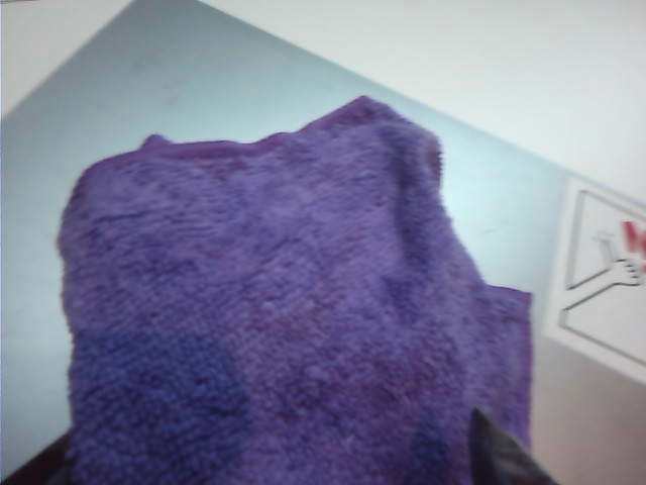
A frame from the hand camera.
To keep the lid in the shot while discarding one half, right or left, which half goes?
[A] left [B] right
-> [B]
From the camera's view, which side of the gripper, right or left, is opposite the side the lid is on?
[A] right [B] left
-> [A]
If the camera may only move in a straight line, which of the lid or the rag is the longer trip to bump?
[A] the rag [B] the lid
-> [B]
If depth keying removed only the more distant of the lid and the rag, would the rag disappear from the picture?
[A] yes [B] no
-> [B]
